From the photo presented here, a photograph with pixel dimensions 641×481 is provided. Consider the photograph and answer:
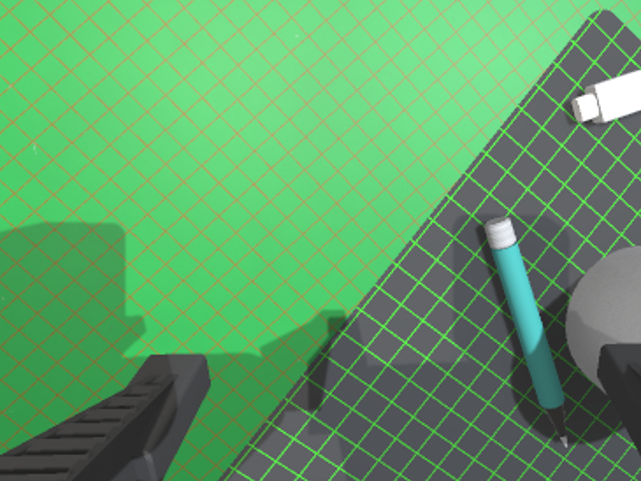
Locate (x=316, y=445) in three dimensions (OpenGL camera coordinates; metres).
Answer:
(0.001, -0.089, -0.234)

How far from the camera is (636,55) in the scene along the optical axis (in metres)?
0.19

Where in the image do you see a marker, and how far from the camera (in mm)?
(527, 320), 208 mm

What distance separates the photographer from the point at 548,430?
0.756 ft

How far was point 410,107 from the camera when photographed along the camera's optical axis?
20.4 cm

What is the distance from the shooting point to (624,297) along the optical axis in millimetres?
183

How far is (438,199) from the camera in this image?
21.1cm

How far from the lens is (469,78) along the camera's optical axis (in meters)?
0.20

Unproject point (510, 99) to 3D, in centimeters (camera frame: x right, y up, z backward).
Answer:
(8.3, 6.2, -20.1)

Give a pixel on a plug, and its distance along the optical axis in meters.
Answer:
(617,97), 0.188 meters

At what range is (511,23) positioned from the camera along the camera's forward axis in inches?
7.66

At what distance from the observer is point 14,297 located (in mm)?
224
